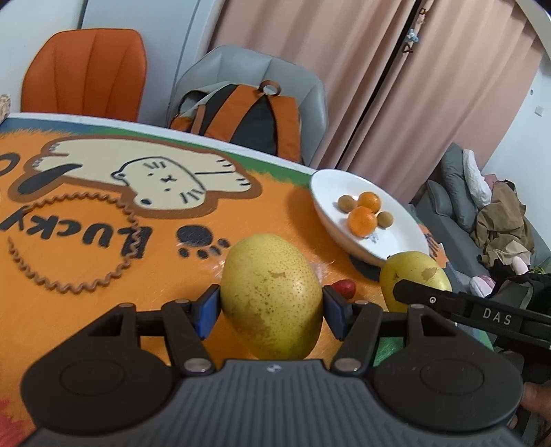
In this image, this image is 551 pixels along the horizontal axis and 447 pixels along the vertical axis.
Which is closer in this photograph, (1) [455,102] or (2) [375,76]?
(2) [375,76]

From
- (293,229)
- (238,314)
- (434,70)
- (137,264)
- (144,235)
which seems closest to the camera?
(238,314)

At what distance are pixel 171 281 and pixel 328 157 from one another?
154.3 cm

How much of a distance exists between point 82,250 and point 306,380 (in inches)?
8.49

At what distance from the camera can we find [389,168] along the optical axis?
1.680 metres

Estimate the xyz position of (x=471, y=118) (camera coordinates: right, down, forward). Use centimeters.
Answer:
(156.6, -87.3, 141.4)

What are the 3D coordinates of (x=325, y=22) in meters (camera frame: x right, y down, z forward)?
(0.288, -1.107, 1.017)

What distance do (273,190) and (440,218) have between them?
176.2 cm

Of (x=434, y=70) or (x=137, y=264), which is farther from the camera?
(x=434, y=70)

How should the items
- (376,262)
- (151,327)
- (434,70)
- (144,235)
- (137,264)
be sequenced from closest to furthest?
(151,327) → (137,264) → (144,235) → (376,262) → (434,70)

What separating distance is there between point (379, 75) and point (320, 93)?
0.832 meters

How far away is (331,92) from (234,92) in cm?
92.9

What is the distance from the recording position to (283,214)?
1.066ft

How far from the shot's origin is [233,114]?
23.80 inches

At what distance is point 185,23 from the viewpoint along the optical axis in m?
0.656

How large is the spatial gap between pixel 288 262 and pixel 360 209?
0.753 ft

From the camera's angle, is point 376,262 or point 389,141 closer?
point 376,262

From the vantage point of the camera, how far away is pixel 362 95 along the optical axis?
4.265ft

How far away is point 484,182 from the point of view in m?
1.512

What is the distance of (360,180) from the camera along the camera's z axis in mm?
409

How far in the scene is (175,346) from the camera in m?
0.066

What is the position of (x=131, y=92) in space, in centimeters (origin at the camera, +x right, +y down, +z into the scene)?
(-47.9, -46.5, 68.2)

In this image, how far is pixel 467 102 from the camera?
1305 mm
